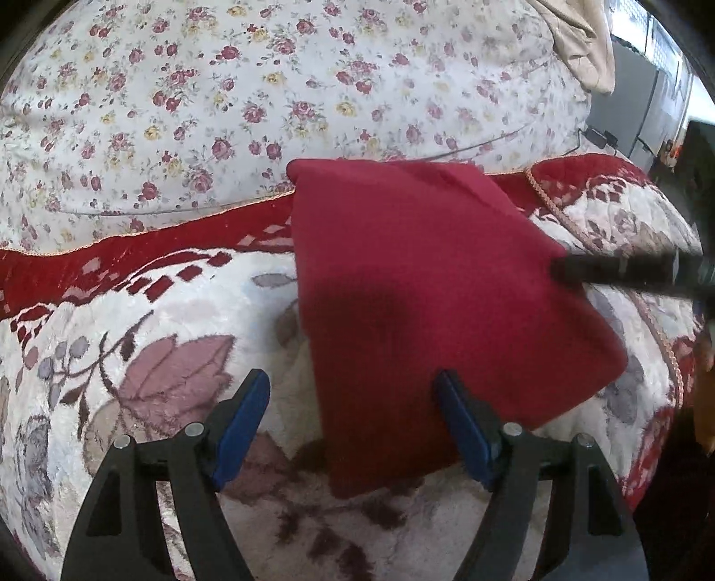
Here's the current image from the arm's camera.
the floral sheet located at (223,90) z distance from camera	9.3 inches
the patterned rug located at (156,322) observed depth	6.6 inches
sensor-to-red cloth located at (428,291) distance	5.4 inches
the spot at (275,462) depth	4.5 inches
